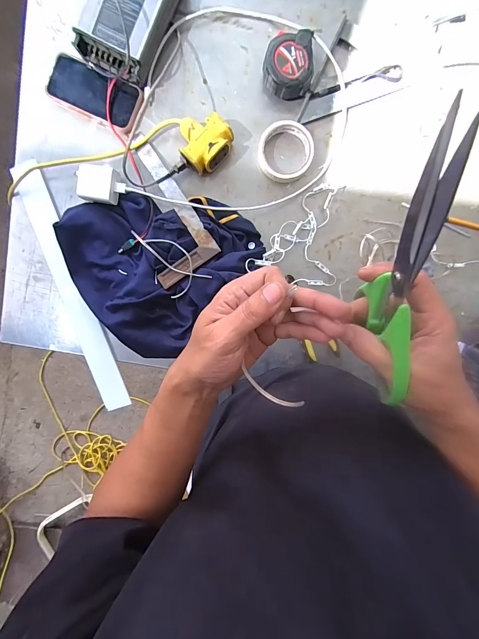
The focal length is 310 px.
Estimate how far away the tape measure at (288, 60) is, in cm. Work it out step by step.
Opposite edges: (287, 32), (287, 101)
Real span across the line of sight ≈ 11.1 cm
Apparent span = 101 − 32 = 69 px
Depth = focal length × real span ÷ apparent span = 310 × 11.1 ÷ 69 = 49.9 cm
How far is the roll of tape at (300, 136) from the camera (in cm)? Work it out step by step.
Opposite edges: (286, 119), (286, 183)
Real span across the line of sight ≈ 10.7 cm
Apparent span = 183 − 119 = 64 px
Depth = focal length × real span ÷ apparent span = 310 × 10.7 ÷ 64 = 51.8 cm
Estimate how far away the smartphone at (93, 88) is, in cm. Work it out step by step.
Opposite edges: (51, 74), (137, 113)
Real span across the line of sight ≈ 15.6 cm
Apparent span = √((137 − 51)² + (113 − 74)²) = 94 px
Depth = focal length × real span ÷ apparent span = 310 × 15.6 ÷ 94 = 51.4 cm
